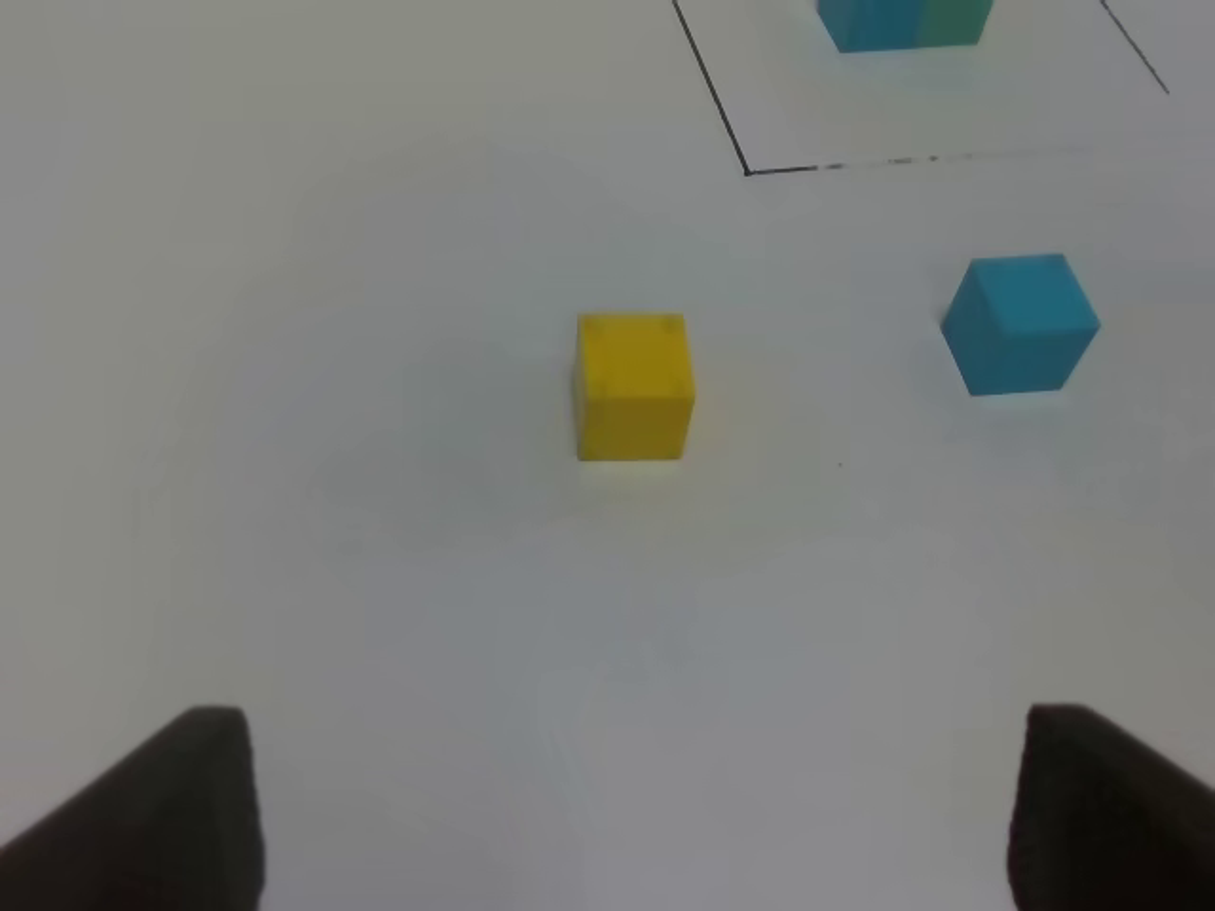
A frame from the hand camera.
Q1. Taking horizontal pixel position as a number rising toward the right, does the blue cube at (1018, 327) score higher than the yellow cube at (635, 388)?
A1. Yes

Q2. Which vertical rule-of-thirds line is the blue cube at (1018, 327) nearer to: left or right?
A2. Right

